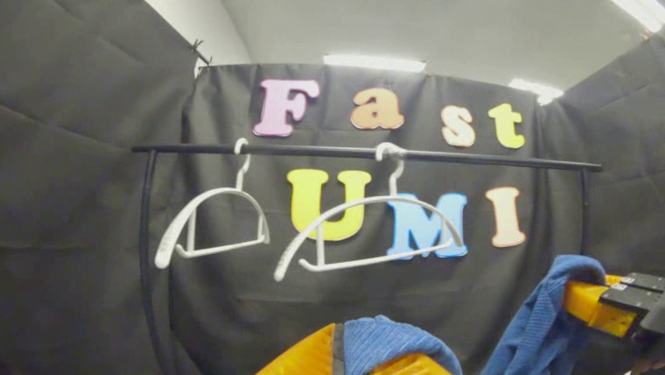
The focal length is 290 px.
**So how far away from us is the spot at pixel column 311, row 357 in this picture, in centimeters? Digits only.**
9.8

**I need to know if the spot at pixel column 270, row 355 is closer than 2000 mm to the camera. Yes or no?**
yes

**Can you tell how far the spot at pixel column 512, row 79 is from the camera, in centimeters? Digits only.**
259.2

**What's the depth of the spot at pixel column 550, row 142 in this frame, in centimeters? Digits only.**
99.4

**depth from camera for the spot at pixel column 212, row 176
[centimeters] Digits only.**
118.1

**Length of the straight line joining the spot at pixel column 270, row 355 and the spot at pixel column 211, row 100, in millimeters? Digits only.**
1410

